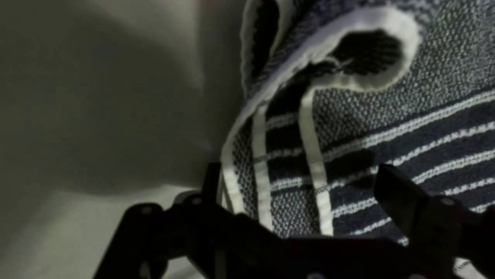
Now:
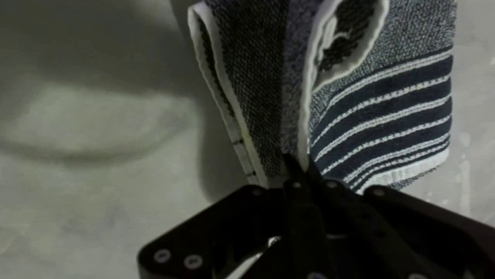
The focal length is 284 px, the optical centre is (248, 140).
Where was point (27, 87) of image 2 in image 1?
out of view
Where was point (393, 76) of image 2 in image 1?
[430, 152]
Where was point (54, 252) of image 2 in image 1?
out of view
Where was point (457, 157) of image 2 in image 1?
hidden
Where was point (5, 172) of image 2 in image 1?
out of view
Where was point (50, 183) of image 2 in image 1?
out of view
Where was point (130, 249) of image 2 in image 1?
out of view
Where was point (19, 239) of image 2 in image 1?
out of view
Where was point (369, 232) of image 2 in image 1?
on the gripper
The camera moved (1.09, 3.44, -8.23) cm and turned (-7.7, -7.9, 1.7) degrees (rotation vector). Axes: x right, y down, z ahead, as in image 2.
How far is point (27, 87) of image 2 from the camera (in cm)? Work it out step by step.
In image 1: out of view, so can't triangulate
Depth ≈ 21.4 cm
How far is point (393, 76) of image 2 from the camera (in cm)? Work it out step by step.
In image 1: (430, 152)
Lens distortion: small
With the camera's turn undone = (430, 152) rotated by (7.7, 7.9, -1.7) degrees = (492, 106)
Disparity in x = 492 − 393 = 99 px
Pixels from centre = 492 − 248 = 244 px
Depth = (focal length × move right − pixels from centre × move ahead) ÷ disparity = (284 × 1.09 − 244 × (-8.23)) ÷ 99 = (309.56 − (-2008.12)) ÷ 99 = 2317.68 ÷ 99 = 23.4 cm
